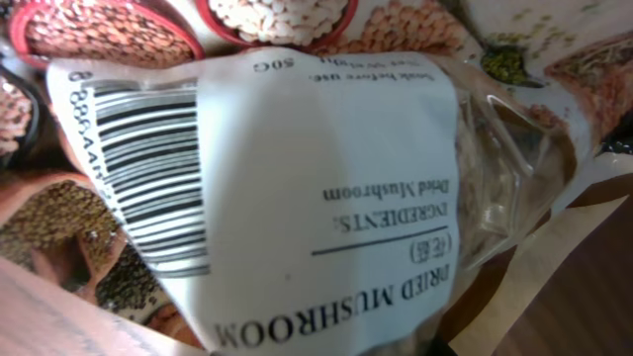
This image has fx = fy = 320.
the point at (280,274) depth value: 5 cm
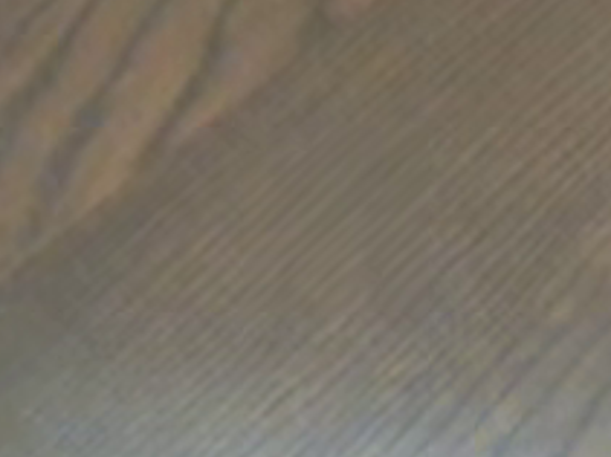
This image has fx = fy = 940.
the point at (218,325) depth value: 31 cm
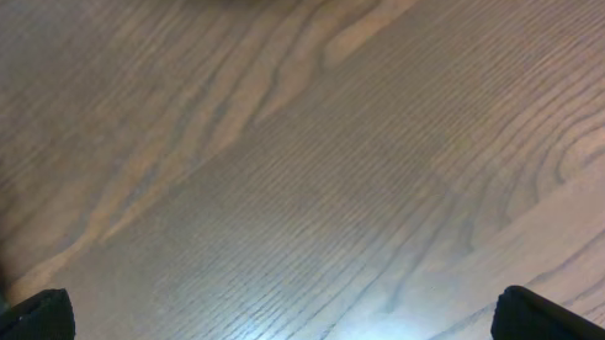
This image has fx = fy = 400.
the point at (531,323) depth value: 8 cm
